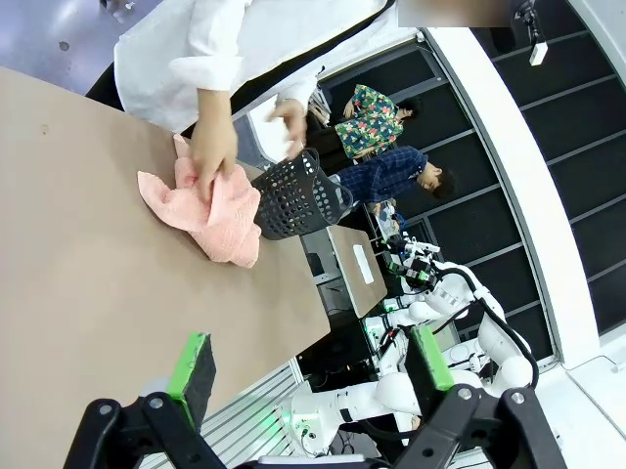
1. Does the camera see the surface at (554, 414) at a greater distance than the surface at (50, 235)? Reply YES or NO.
YES.
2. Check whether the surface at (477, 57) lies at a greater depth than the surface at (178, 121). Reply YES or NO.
YES.
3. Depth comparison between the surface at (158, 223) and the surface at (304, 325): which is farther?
surface at (304, 325)
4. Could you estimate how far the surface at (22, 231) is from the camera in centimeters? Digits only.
35.1
